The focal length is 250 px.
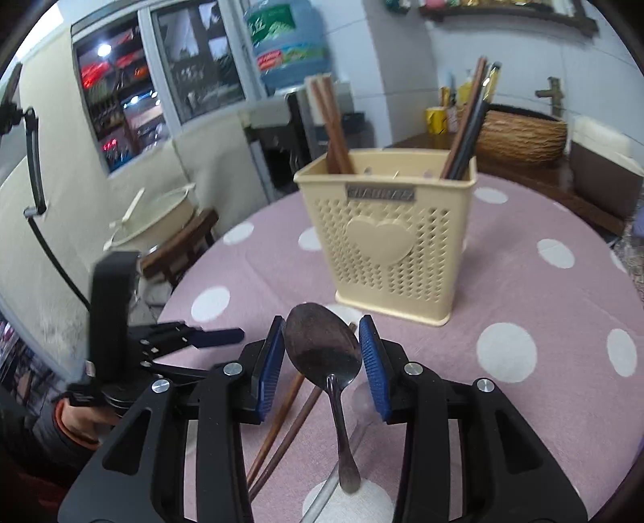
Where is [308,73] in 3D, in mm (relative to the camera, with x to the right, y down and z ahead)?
(-49, -669, 704)

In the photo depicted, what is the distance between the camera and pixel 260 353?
0.301 feet

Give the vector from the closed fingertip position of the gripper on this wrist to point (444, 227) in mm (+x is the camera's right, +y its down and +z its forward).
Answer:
(88, -60, 35)

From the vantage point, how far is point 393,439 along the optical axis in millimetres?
156

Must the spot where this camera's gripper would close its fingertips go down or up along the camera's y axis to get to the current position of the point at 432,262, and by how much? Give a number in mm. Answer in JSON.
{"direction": "up", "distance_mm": 34}

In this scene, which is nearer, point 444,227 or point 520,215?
point 444,227

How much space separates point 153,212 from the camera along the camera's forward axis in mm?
676

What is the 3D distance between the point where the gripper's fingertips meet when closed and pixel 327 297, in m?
0.17

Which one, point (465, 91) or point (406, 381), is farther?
point (465, 91)

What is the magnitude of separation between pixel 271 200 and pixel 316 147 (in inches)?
16.92

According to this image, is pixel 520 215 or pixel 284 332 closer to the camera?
pixel 284 332

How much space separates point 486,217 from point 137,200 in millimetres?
840

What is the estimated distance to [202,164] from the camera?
2.917 ft

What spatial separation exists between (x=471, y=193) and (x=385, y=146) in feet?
2.64

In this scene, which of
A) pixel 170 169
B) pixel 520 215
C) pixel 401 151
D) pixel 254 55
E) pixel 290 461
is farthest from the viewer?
pixel 170 169

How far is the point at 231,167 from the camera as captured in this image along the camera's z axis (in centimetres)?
97.5

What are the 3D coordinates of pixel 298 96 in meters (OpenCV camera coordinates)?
(-0.079, -0.529, 0.677)

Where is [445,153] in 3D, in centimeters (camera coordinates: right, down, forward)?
(11.0, -9.5, 18.7)

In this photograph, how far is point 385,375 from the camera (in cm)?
7.9

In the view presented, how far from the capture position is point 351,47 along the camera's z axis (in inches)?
25.25

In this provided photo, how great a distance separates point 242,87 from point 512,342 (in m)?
1.23

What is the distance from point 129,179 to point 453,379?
43.94 inches

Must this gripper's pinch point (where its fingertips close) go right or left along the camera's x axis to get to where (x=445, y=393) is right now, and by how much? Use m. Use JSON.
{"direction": "right", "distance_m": 0.039}

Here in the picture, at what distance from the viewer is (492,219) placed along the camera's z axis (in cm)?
34.2

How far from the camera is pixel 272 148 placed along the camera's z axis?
92.2 cm

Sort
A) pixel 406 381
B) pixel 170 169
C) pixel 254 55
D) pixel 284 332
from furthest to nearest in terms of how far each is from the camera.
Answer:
1. pixel 170 169
2. pixel 254 55
3. pixel 284 332
4. pixel 406 381

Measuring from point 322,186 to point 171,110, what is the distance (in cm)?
97.3
